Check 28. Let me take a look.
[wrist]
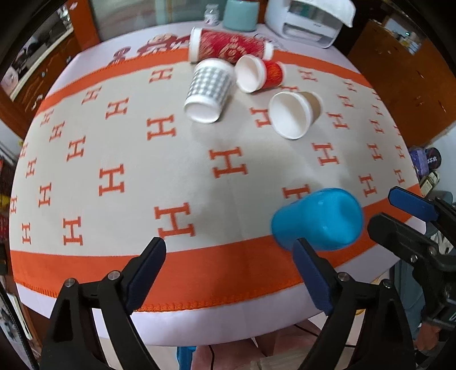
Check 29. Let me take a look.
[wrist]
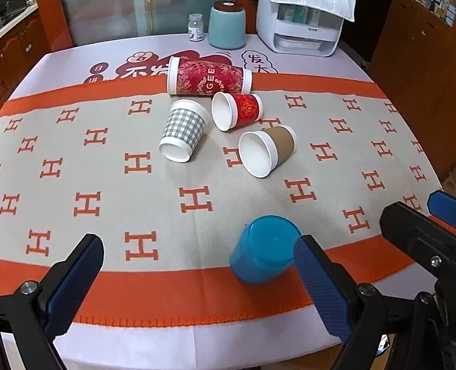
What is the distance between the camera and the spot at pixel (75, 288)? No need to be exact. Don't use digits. Eight centimetres
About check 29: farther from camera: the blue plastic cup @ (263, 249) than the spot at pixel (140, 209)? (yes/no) No
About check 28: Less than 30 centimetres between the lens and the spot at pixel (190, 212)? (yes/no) Yes
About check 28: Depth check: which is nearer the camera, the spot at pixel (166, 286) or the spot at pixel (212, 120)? The spot at pixel (166, 286)
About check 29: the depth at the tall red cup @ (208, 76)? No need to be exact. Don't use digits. Forty-four centimetres
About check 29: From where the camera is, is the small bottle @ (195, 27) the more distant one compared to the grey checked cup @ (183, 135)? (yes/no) Yes
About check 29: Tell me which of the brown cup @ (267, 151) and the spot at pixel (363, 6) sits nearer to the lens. The brown cup @ (267, 151)
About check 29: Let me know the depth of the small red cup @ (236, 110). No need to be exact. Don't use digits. Forty centimetres
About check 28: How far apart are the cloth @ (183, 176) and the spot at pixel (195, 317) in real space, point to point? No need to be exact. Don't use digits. Eighteen centimetres
